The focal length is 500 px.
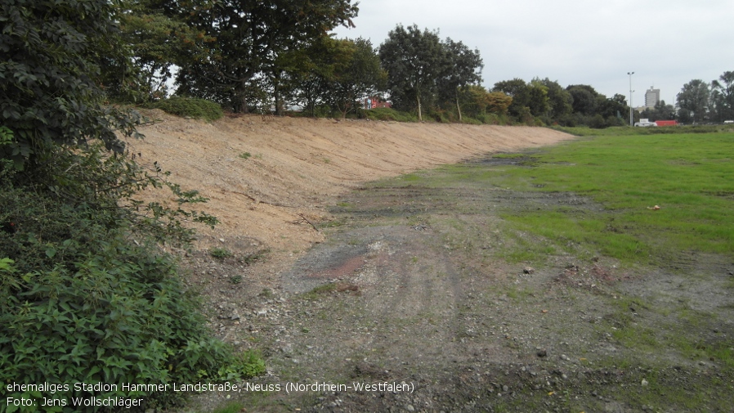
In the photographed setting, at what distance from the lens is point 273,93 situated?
2378 cm

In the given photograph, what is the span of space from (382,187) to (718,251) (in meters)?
9.87

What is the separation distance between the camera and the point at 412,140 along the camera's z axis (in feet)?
106

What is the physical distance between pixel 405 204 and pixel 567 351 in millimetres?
8168

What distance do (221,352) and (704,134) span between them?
56.8m

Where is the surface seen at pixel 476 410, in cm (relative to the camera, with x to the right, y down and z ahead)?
(89, 164, 400)

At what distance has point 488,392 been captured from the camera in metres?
4.24

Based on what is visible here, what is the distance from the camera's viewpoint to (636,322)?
18.6 feet

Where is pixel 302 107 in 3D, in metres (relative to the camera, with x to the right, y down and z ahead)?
(-3.62, -5.51, 27.61)

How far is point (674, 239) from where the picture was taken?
29.3ft

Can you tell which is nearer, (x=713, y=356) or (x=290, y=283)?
(x=713, y=356)

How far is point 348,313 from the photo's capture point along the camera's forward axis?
19.6 ft

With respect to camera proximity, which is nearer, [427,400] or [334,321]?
[427,400]

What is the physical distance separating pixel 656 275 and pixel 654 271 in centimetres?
19

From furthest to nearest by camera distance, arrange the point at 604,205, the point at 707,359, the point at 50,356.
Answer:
1. the point at 604,205
2. the point at 707,359
3. the point at 50,356

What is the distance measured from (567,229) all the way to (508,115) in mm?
62306

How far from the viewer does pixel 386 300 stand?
635cm

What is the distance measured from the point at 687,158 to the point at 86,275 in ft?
85.8

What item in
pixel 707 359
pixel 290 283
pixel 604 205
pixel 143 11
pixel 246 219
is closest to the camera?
pixel 707 359

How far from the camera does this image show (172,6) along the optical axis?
18281mm

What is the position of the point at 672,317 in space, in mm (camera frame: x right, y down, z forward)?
(3569, 1300, 5793)

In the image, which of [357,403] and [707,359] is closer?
[357,403]

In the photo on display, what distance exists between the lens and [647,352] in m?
4.91
